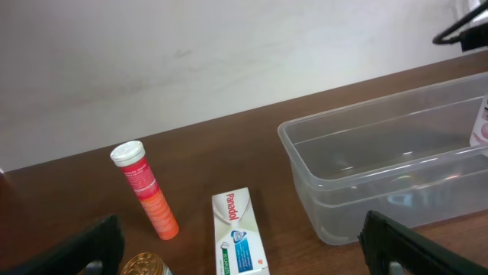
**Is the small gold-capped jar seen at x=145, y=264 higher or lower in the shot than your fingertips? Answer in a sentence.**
The small gold-capped jar seen at x=145, y=264 is lower in the shot.

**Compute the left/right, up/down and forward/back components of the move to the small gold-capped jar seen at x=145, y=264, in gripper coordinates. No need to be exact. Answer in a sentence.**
Move 0.09 meters to the left, 0.14 meters down and 0.08 meters forward.

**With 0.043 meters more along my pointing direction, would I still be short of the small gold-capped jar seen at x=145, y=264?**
Yes

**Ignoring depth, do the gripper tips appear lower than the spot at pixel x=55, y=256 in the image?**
No.

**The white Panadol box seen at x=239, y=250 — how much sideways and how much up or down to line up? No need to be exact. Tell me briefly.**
Move 0.00 meters to the left and 0.14 meters down.

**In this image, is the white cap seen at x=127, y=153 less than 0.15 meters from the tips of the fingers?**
No

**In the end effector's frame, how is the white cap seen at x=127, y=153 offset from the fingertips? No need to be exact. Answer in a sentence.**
Move the gripper 0.12 meters to the left, 0.05 meters down and 0.15 meters forward.

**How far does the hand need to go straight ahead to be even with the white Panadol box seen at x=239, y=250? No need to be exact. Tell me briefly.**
That'd be 0.11 meters.

